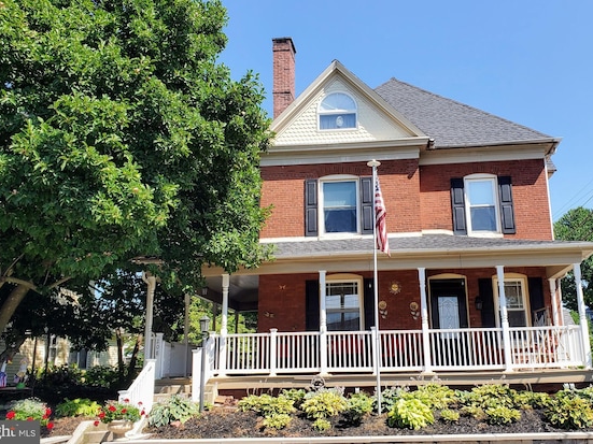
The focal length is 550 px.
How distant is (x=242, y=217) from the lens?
1234 centimetres

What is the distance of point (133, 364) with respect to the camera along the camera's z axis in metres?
16.8

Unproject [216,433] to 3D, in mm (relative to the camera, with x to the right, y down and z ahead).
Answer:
(-1384, 3690, 9614)

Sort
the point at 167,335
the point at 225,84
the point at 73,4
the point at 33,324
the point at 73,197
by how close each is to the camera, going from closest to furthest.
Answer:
the point at 73,197 < the point at 73,4 < the point at 225,84 < the point at 33,324 < the point at 167,335

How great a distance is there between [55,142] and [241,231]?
4845mm

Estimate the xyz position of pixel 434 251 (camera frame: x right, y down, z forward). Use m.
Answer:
(3.18, 0.67, 12.62)

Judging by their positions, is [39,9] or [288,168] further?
[288,168]

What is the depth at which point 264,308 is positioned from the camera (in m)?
14.6

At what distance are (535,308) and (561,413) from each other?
16.6 feet

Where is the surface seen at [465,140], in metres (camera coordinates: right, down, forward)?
(4.72, -2.28, 15.22)

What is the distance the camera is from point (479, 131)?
15.5 m

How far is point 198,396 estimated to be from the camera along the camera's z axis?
1158cm

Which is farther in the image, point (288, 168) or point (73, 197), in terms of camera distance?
point (288, 168)

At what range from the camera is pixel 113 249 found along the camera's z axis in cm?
940

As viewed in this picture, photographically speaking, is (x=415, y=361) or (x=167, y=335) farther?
(x=167, y=335)

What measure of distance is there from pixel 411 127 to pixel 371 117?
1.20m

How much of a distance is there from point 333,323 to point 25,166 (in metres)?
8.59

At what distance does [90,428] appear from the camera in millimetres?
9811

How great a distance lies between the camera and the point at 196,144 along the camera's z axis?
35.2 ft

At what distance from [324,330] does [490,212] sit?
588 cm

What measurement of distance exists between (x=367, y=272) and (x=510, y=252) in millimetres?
3604

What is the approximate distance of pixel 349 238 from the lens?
14.8 meters

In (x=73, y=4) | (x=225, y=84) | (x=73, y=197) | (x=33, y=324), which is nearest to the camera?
(x=73, y=197)
